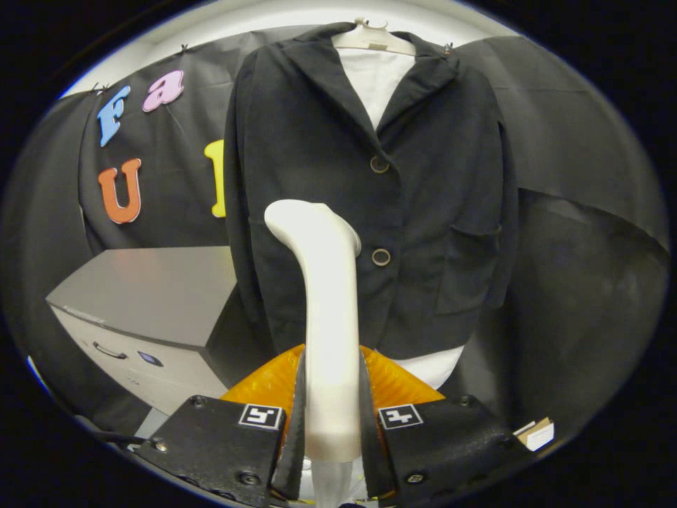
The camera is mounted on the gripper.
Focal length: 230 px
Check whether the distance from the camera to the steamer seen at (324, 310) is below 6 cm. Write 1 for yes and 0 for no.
0
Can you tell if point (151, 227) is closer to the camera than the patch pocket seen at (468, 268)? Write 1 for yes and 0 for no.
0
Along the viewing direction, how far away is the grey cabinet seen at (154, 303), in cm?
25.7 cm
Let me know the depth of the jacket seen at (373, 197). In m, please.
0.250 m
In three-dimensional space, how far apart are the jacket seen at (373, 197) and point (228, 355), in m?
0.298 m
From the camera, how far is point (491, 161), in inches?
9.3 in
